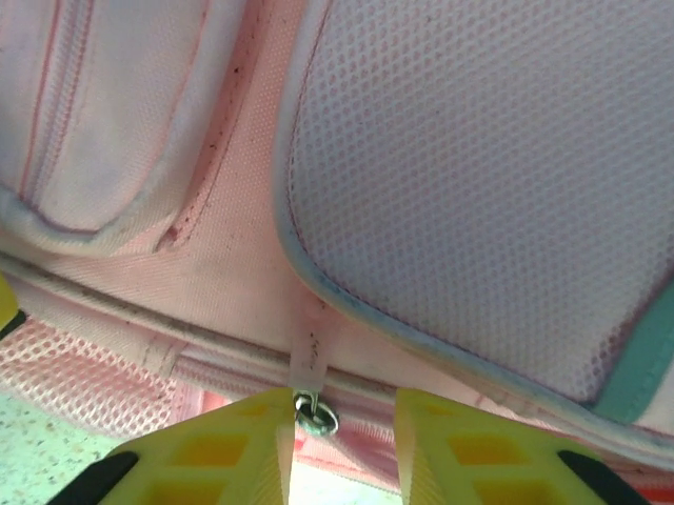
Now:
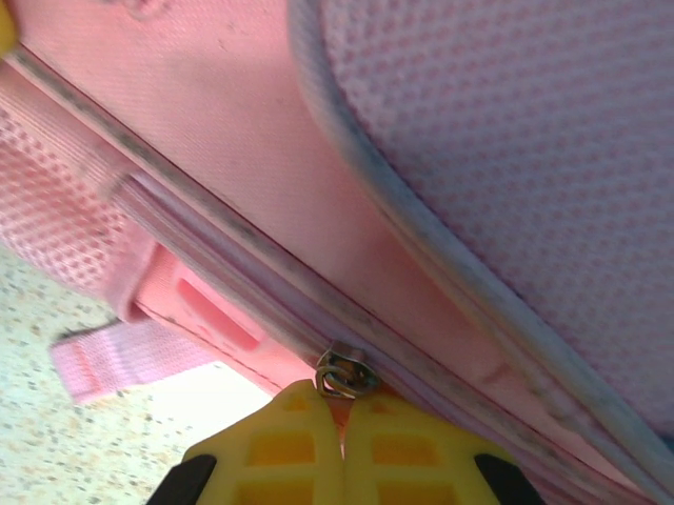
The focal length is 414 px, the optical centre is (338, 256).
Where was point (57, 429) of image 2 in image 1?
out of view
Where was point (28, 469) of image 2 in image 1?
out of view
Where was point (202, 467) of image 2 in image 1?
on the gripper
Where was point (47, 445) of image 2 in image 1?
out of view
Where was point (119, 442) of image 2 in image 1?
out of view
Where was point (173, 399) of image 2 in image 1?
hidden
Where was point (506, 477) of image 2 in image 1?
on the gripper
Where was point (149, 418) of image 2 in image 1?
hidden
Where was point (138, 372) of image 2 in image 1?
hidden
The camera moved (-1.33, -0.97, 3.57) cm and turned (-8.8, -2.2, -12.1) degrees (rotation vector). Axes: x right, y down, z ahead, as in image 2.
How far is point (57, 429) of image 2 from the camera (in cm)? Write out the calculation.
Same point in image 1: out of view, so can't triangulate
Depth ≈ 17.0 cm
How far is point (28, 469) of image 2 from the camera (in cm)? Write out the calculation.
Same point in image 1: out of view, so can't triangulate
Depth ≈ 17.5 cm
